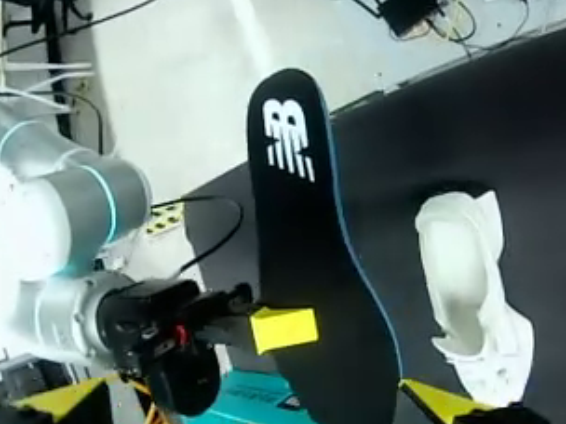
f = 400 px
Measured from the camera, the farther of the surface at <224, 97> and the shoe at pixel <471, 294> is the surface at <224, 97>.
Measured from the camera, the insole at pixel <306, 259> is 24.2cm away.
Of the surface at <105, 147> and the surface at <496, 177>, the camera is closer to the surface at <496, 177>.
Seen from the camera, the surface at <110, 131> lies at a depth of 259.2cm.
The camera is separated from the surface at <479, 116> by 42.2cm.
